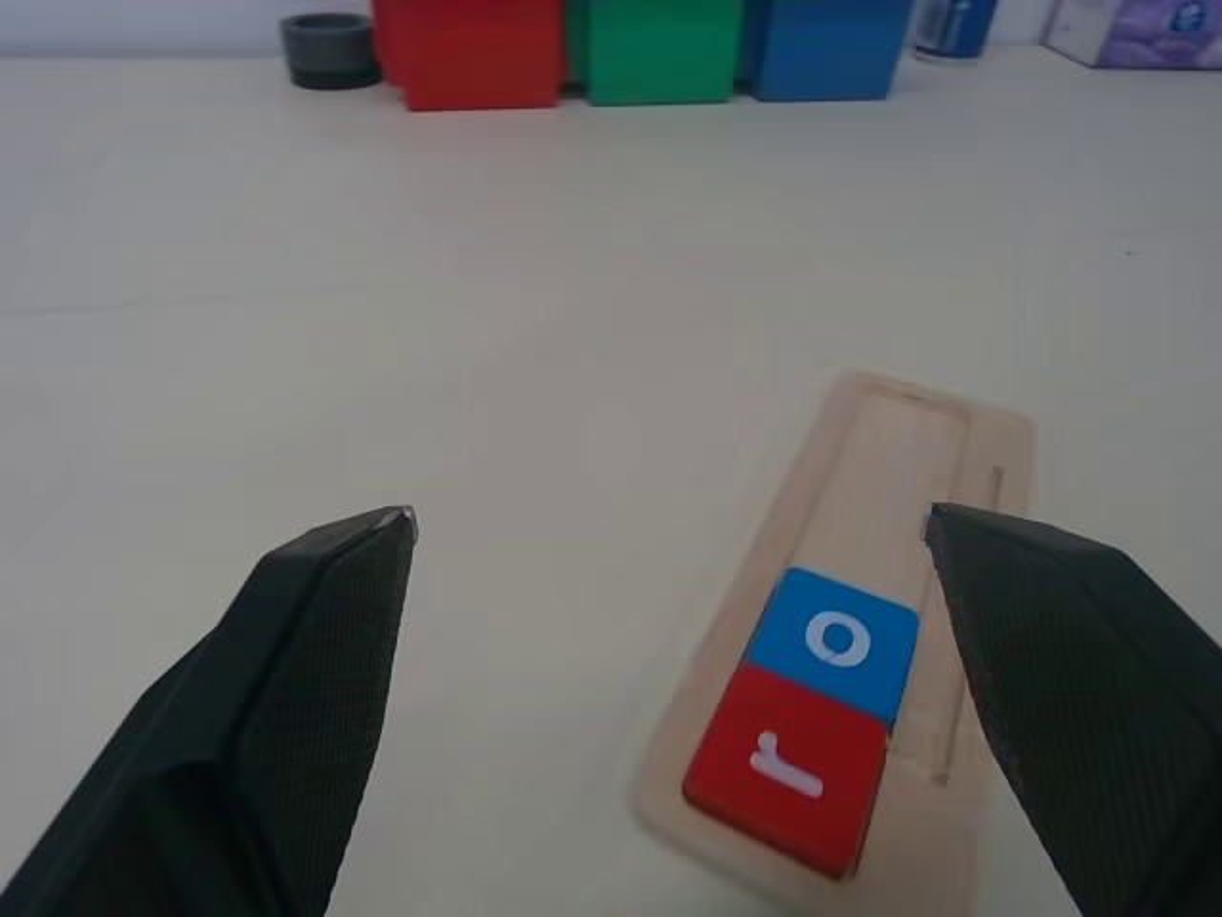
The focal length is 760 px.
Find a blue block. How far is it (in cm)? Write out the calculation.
Pixel: (833, 639)
Edge pixels: (768, 607), (907, 671)
Apparent span = √((907 - 768)² + (671 - 607)²) = 153 px
True span ≈ 3.2 cm
Depth = focal length × true span / apparent span = 760 × 3.2 / 153 = 15.9 cm
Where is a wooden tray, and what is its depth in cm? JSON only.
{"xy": [892, 447], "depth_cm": 23.0}
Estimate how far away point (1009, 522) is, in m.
0.091
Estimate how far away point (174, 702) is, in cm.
6.1
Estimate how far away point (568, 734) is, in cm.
15.5
